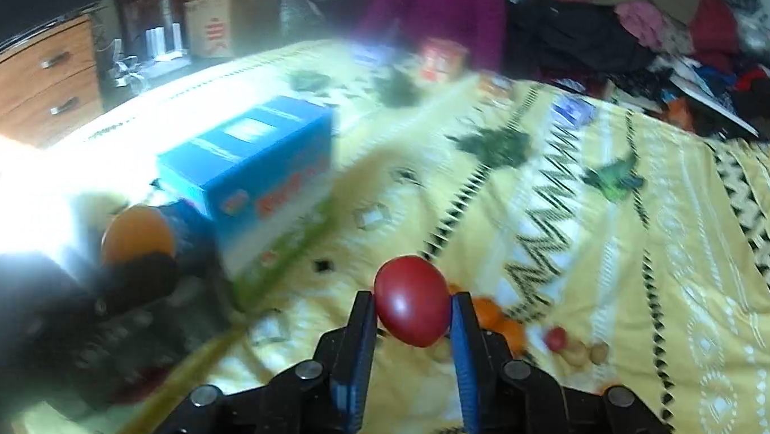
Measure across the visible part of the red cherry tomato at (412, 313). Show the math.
True span ≈ 3.1 cm
Opposite edges: (412, 256), (412, 345)
Span in pixels = 345 - 256 = 89 px
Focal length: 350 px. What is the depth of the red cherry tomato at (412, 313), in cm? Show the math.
Distance from the camera = focal length · true span / span in pixels = 350 · 3.1 / 89 = 12.2 cm
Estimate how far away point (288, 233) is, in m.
0.343
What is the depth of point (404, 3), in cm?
119.0
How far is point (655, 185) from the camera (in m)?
0.620
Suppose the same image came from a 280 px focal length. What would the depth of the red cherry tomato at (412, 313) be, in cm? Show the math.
Distance from the camera = focal length · true span / span in pixels = 280 · 3.1 / 89 = 9.8 cm
